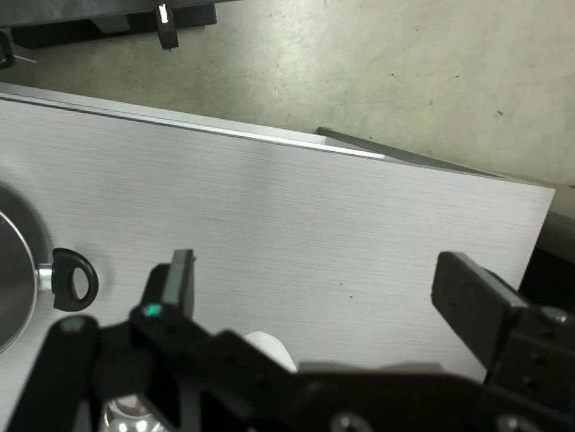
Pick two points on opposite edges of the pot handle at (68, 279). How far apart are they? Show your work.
Actual span ≈ 5.5 cm
Endpoints: (51, 278), (98, 281)
Apparent span = √((98 − 51)² + (281 − 278)²) = 47 px
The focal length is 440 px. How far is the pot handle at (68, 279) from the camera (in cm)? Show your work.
Depth = focal length × actual span / apparent span = 440 × 5.5 / 47 = 51.5 cm
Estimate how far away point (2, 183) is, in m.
0.587
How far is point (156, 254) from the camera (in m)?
0.650
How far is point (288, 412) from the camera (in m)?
0.076
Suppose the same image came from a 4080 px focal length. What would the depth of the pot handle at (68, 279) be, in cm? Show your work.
Depth = focal length × actual span / apparent span = 4080 × 5.5 / 47 = 477.4 cm
